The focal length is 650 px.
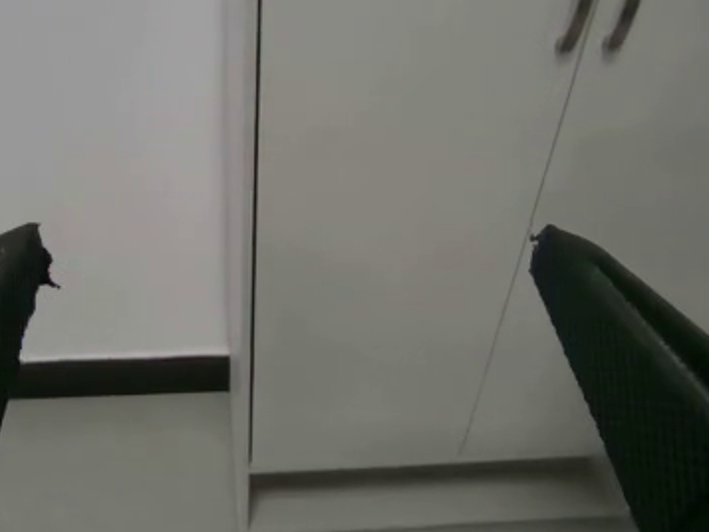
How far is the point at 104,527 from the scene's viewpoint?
744 millimetres

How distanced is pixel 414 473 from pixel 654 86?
1.767ft

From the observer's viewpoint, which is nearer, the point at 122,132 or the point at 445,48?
the point at 445,48

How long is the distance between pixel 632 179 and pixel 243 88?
1.070 feet

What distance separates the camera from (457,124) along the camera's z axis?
0.504 meters

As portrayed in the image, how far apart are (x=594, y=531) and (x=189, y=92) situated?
28.85 inches

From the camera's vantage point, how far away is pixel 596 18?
484mm

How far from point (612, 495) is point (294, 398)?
0.501m

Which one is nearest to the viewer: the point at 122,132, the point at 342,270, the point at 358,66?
the point at 358,66

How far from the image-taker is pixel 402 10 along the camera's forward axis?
0.444 meters

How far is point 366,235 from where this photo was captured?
0.544m

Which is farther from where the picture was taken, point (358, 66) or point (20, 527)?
point (20, 527)

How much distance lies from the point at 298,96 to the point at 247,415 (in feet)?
1.088

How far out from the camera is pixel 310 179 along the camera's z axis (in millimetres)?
500

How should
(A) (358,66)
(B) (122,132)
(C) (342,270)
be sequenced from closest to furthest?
(A) (358,66) → (C) (342,270) → (B) (122,132)

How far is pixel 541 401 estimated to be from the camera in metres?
0.723

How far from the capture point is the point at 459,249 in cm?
57.7

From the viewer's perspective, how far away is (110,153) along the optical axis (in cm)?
70.4

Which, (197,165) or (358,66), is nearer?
(358,66)

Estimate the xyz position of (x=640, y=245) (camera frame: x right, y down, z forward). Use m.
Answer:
(0.240, -0.018, 0.606)

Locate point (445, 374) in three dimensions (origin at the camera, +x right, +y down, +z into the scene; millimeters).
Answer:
(87, 107, 670)

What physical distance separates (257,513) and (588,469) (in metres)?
0.443

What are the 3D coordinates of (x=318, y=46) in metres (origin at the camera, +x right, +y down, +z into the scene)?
(-0.026, -0.149, 0.441)
